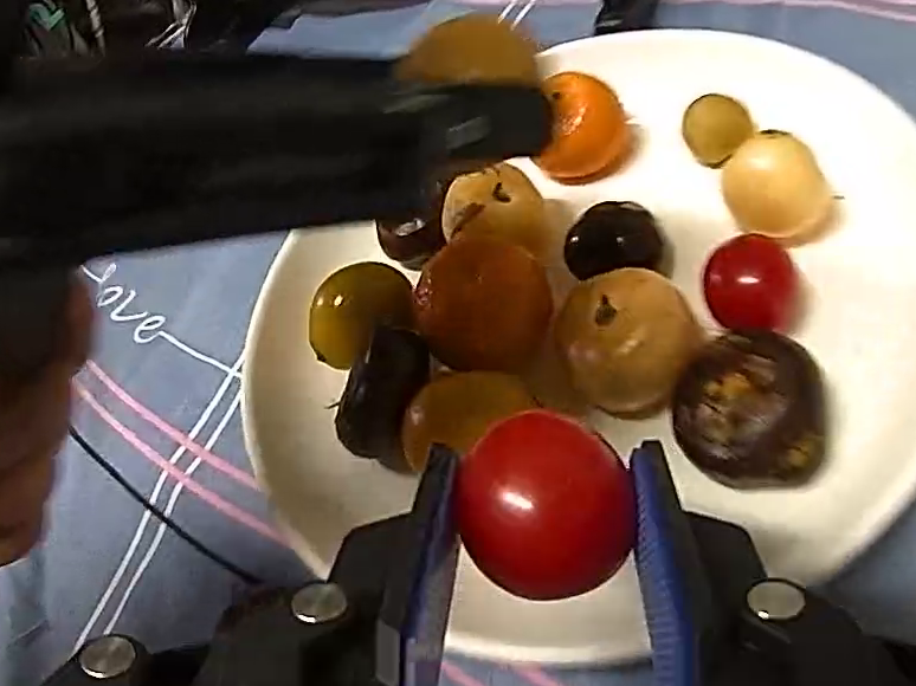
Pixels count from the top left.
- gripper aperture needed for the red cherry tomato at x=543, y=498? Round it.
- approx. 0.03 meters
- Measure how far the white plate at x=891, y=327 and the smaller dark round fruit at x=608, y=237 are from each other. Round it.
- approx. 0.10 meters
